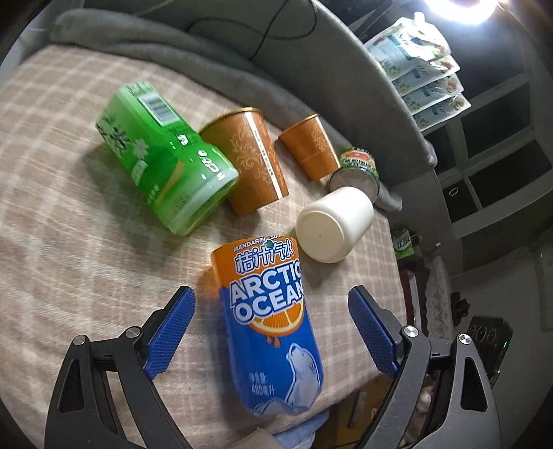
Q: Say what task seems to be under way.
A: The gripper seems to be about to grasp the blue and orange drink can.
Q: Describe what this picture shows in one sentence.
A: A gripper with two blue-padded fingers is around a blue and orange Arctic Ocean drink can on a checkered tablecloth, with a green bottle or can, brown cups, a white cylinder and a small tin nearby.
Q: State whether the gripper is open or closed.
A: The gripper is open.
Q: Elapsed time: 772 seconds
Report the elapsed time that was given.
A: The elapsed time is 772 seconds.
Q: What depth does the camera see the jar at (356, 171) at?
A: ~294 mm.
